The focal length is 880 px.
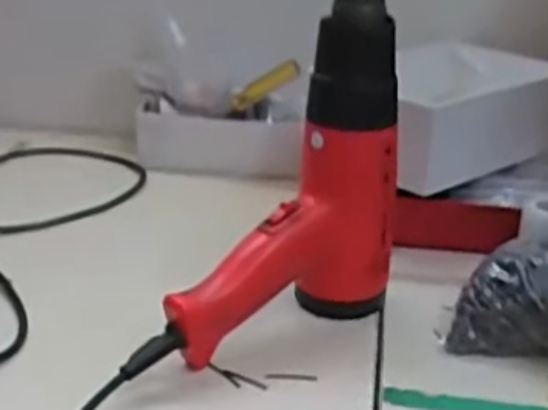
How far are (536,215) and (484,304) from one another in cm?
14.1

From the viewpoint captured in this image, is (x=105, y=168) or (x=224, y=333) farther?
(x=105, y=168)

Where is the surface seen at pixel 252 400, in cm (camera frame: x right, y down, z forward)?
(-1.4, 12.6, 56.8)

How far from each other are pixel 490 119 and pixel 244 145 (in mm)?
250

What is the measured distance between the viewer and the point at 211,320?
58.6 centimetres

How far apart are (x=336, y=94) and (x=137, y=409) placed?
244 millimetres

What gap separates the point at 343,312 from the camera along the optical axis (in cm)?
65.2

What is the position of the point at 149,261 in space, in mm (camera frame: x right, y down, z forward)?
(-109, 50, 779)

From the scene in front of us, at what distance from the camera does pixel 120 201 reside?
2.763ft

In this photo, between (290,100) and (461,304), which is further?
(290,100)

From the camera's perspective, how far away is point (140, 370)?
56.7 centimetres

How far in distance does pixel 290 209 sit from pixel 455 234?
0.208m

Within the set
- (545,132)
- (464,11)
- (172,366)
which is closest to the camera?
(172,366)

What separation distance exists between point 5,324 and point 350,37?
316mm

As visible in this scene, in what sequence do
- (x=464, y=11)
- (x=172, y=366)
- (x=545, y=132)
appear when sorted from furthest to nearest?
1. (x=464, y=11)
2. (x=545, y=132)
3. (x=172, y=366)

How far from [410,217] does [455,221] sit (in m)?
0.042

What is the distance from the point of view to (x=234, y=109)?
0.894 metres

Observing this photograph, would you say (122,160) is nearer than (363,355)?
No

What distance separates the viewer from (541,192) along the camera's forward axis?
0.749 meters

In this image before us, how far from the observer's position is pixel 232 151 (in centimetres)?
90.6

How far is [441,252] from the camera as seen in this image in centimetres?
76.1

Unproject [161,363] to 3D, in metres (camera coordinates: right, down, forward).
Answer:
(-0.074, 0.105, 0.586)

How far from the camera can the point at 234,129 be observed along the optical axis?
89.4cm
